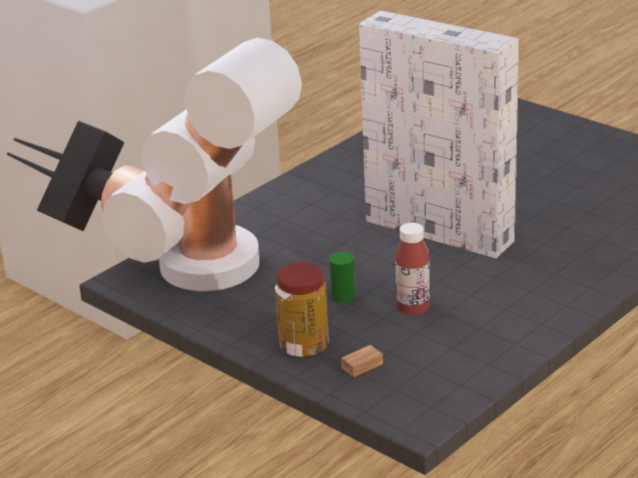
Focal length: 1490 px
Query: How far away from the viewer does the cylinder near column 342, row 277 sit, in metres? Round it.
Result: About 2.0 meters
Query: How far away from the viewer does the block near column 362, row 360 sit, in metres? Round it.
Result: About 1.9 meters
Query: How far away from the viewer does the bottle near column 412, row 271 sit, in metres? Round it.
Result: About 2.0 meters
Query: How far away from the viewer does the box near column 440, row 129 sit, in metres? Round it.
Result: About 2.1 meters
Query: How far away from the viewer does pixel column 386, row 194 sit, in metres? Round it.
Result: About 2.2 meters
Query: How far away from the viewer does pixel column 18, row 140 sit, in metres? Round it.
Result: About 2.2 meters
